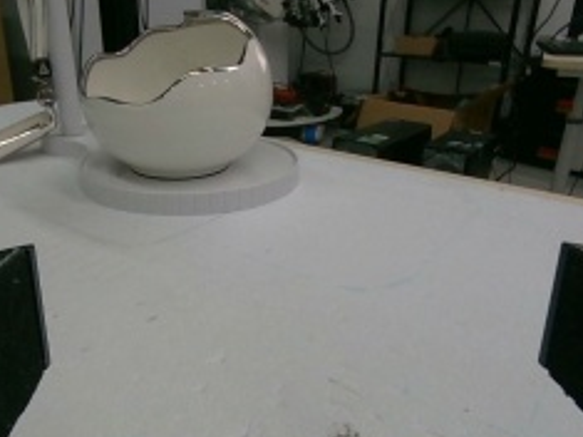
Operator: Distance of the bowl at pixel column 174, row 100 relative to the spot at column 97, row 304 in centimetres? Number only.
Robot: 13.7
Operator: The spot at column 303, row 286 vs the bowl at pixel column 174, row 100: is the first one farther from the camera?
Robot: No
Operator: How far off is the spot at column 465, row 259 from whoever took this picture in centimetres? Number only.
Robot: 29.7
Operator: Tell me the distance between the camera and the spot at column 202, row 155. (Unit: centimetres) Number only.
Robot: 34.8
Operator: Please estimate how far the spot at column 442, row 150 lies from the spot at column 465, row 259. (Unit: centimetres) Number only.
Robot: 132.5
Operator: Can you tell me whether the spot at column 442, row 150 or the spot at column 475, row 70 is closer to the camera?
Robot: spot at column 442, row 150
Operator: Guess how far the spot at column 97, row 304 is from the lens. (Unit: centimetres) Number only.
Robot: 24.0
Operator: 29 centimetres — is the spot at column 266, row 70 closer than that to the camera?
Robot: No
